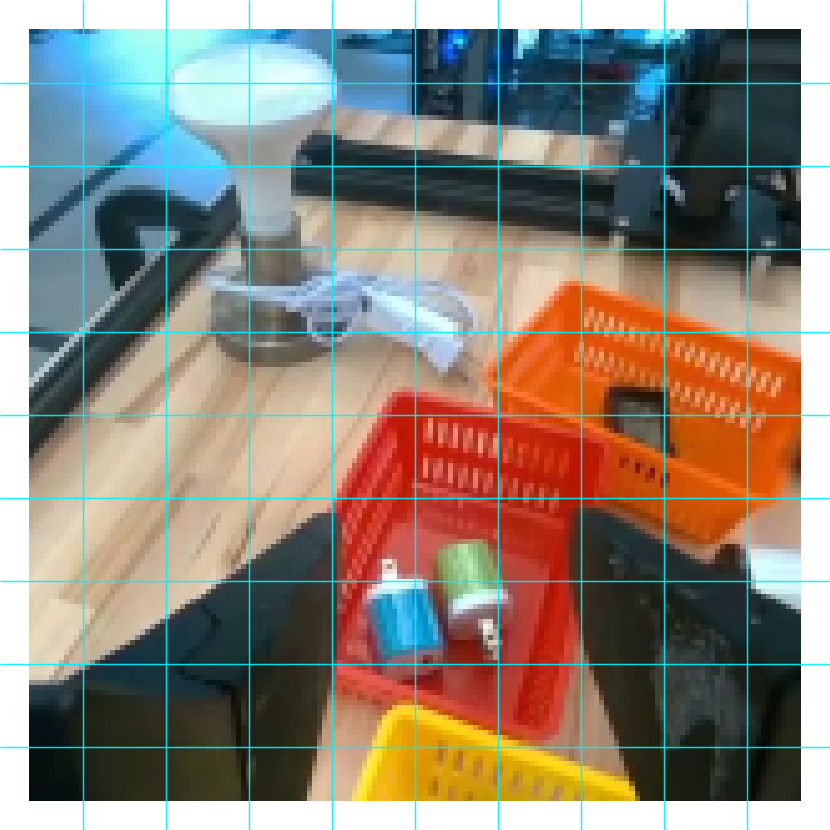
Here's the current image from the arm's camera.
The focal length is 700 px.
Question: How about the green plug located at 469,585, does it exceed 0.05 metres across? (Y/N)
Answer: N

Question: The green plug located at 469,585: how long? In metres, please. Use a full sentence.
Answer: Measured along its longest side, the green plug located at 469,585 is about 0.054 metres.

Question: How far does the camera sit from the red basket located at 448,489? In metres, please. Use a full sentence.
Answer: The camera depth at the red basket located at 448,489 is 0.380 metres.

